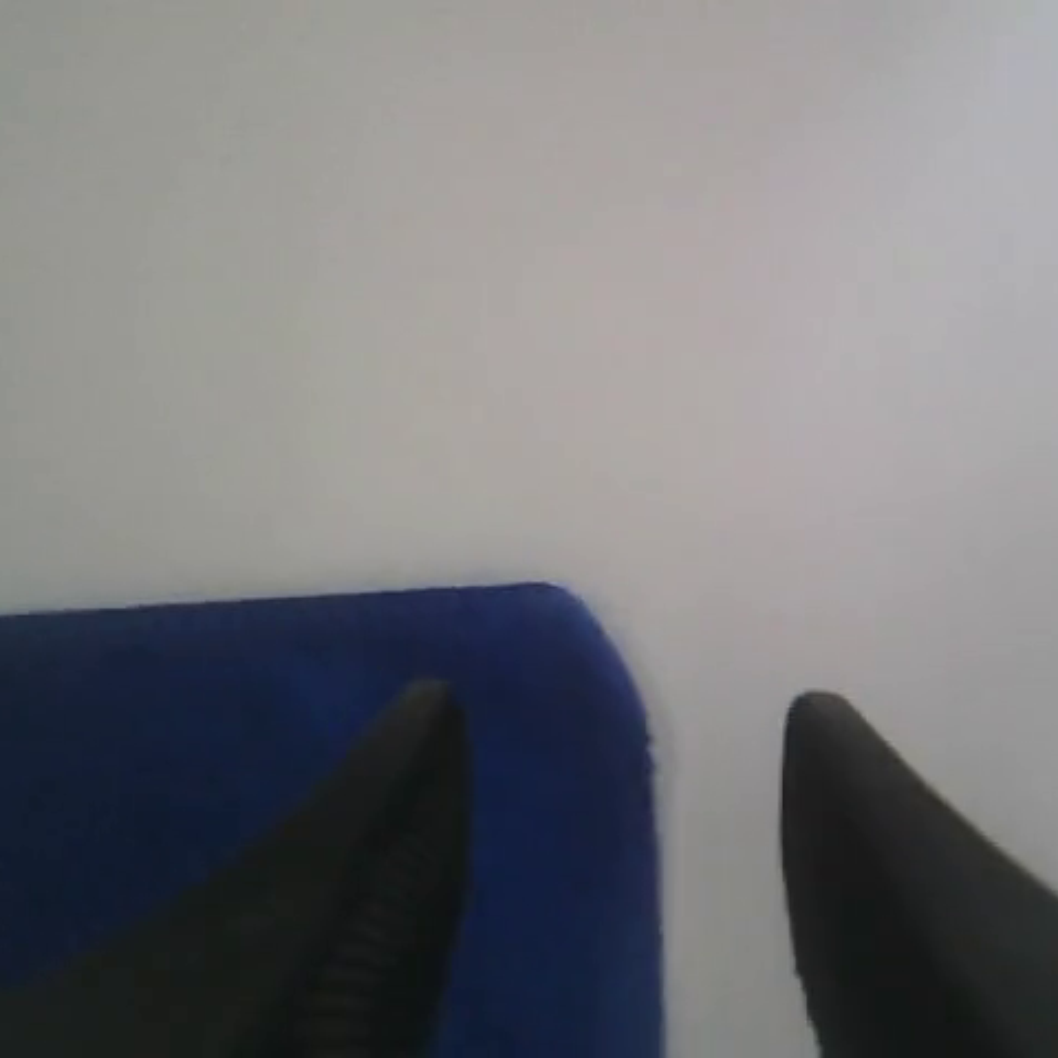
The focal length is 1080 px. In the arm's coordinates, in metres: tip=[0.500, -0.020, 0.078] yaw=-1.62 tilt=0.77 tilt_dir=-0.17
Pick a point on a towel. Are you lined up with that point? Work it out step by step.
Towel: at (190, 706)
Where the gripper would land if lowered vertically: (566, 831)
Offset right in the picture: about -0.063 m
Offset up in the picture: about 0.019 m
Picture right, in the arm's axes = (cos(yaw), sin(yaw)) = (cos(-1.62), sin(-1.62)) = (-0.049, -0.999)
Picture up, in the arm's axes = (-sin(yaw), cos(yaw)) = (0.999, -0.049)
Move = offset right * picture right + offset up * picture up = -0.063 * (-0.049, -0.999) + 0.019 * (0.999, -0.049) = (0.022, 0.062) m
New position = tip + move = (0.500, -0.020) + (0.022, 0.062) = (0.522, 0.042) m
Length of the move = sqrt(0.022^2 + 0.062^2) = 0.066 m
Lined up (within 0.02 m)? 0.066 >= 0.02, so no
